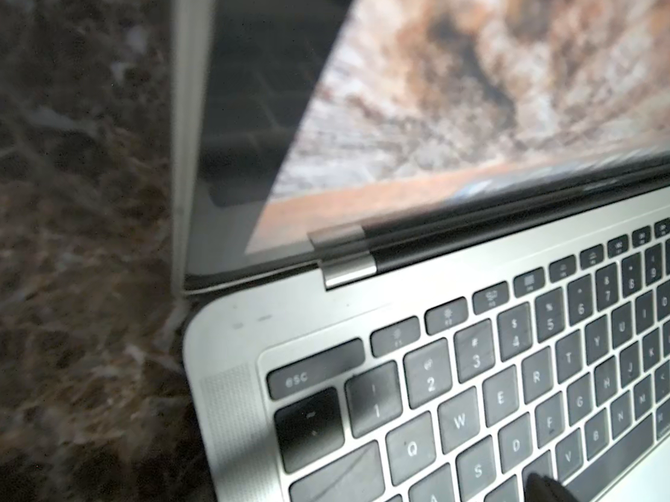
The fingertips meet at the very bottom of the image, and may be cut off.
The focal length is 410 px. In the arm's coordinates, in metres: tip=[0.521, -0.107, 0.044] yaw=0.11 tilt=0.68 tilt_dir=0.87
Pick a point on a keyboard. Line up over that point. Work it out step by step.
Keyboard: pixel (552, 371)
Going straight down, the gripper lands at: (346, 471)
Error right in the picture ≈ 0.089 m
Error up in the picture ≈ 0.011 m
Picture right, in the arm's axes = (cos(yaw), sin(yaw)) = (cos(0.11), sin(0.11)) = (0.994, 0.110)
Picture up, in the arm's axes = (-sin(yaw), cos(yaw)) = (-0.110, 0.994)
Move = error right × picture right + error up × picture up = 0.089 × (0.994, 0.110) + 0.011 × (-0.110, 0.994) = (0.087, 0.021) m
Target = tip + move = (0.521, -0.107) + (0.087, 0.021) = (0.608, -0.086) m
Distance to move = √(0.087² + 0.021²) = 0.089 m
Lined up before moving (within 0.02 m)? 0.089 ≥ 0.02, so no
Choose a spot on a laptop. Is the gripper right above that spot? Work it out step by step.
Laptop: pixel (460, 266)
Going straight down, the gripper lands at: (346, 471)
Error right in the picture ≈ 0.042 m
Error up in the picture ≈ 0.050 m
Picture right, in the arm's axes = (cos(yaw), sin(yaw)) = (cos(0.11), sin(0.11)) = (0.994, 0.110)
Picture up, in the arm's axes = (-sin(yaw), cos(yaw)) = (-0.110, 0.994)
Move = error right × picture right + error up × picture up = 0.042 × (0.994, 0.110) + 0.050 × (-0.110, 0.994) = (0.036, 0.054) m
Target = tip + move = (0.521, -0.107) + (0.036, 0.054) = (0.557, -0.053) m
Distance to move = √(0.036² + 0.054²) = 0.065 m
Lined up (within 0.02 m)? 0.065 ≥ 0.02, so no
